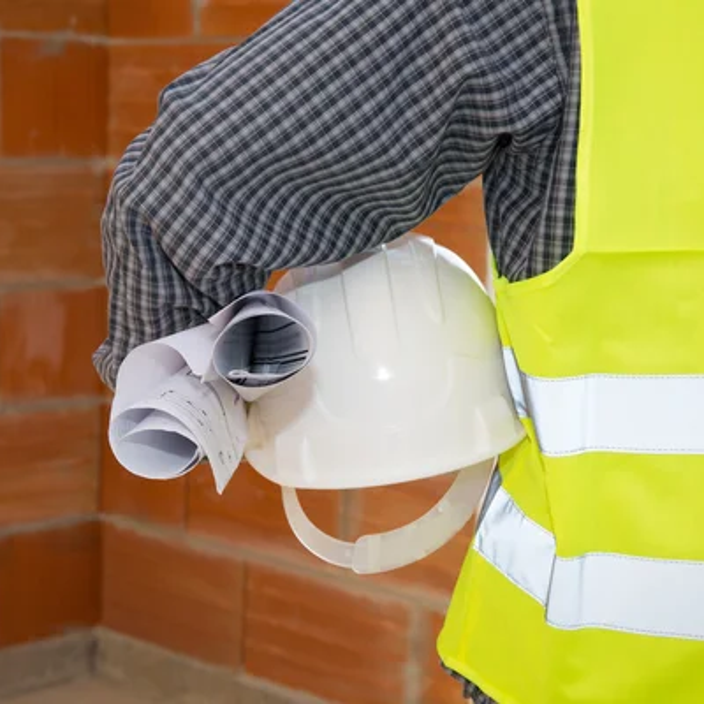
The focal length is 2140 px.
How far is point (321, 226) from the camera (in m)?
1.591
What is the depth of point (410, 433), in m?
1.627
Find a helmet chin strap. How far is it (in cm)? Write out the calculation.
Location: (400, 537)
Endpoints: (308, 550), (479, 506)
Size in pixels = √((479 − 308)² + (550 − 506)²) = 177 px
True size ≈ 14.1 cm
Distance = focal length × true size / size in pixels = 2140 × 14.1 / 177 = 170.5 cm
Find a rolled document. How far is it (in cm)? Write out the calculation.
Location: (205, 388)
Endpoints: (118, 462), (298, 308)
Size in pixels = √((298 − 118)² + (462 − 308)²) = 237 px
True size ≈ 17.2 cm
Distance = focal length × true size / size in pixels = 2140 × 17.2 / 237 = 155.3 cm
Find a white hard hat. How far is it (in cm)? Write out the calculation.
Location: (388, 396)
Endpoints: (352, 569), (423, 238)
Size in pixels = √((423 − 352)² + (569 − 238)²) = 339 px
True size ≈ 26.0 cm
Distance = focal length × true size / size in pixels = 2140 × 26.0 / 339 = 164.1 cm
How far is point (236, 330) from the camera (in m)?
1.580
